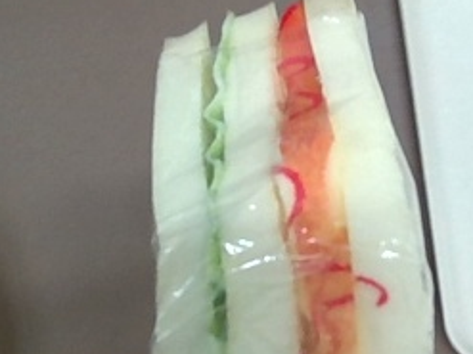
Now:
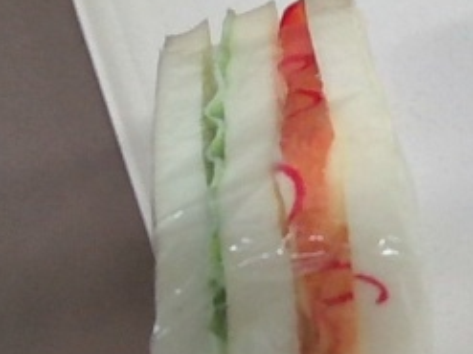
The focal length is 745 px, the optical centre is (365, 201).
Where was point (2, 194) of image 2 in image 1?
hidden
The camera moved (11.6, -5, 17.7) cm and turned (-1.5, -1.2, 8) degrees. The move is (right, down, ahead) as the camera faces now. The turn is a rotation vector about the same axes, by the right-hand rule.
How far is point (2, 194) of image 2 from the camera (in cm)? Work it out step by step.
Same point in image 1: hidden, so can't triangulate
Depth by eye ≈ 27.3 cm
